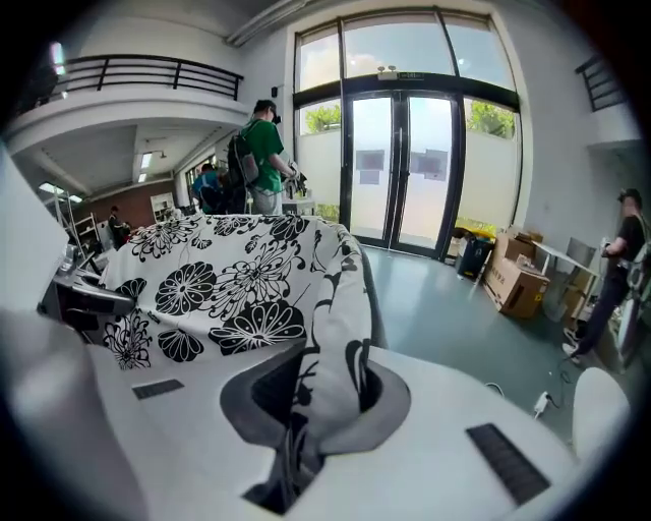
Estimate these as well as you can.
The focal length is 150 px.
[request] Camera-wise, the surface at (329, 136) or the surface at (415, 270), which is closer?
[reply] The surface at (415, 270)
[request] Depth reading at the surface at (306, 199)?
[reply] Roughly 1.62m
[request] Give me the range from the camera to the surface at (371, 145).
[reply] Roughly 1.77m
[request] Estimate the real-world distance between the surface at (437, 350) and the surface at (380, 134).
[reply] Roughly 2.46m
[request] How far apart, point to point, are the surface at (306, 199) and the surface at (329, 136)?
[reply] Roughly 1.30m
